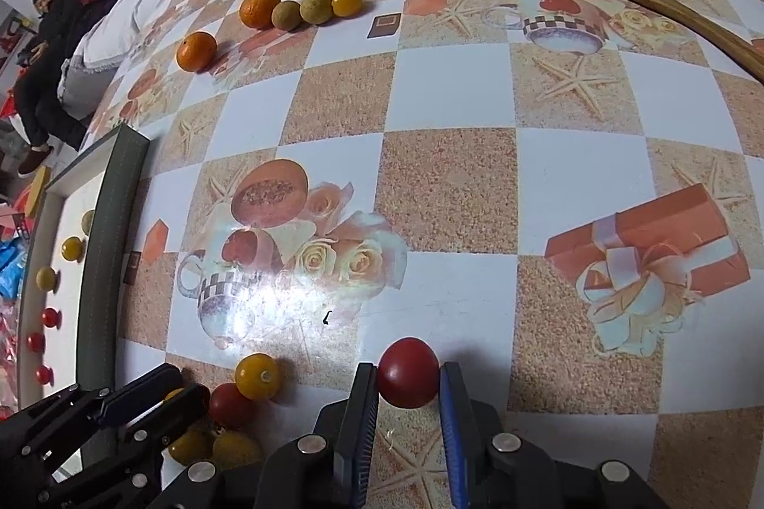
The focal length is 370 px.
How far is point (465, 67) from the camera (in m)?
0.172
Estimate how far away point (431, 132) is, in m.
0.168
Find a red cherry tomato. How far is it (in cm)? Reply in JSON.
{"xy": [406, 380], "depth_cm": 11.5}
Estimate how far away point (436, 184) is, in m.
0.162
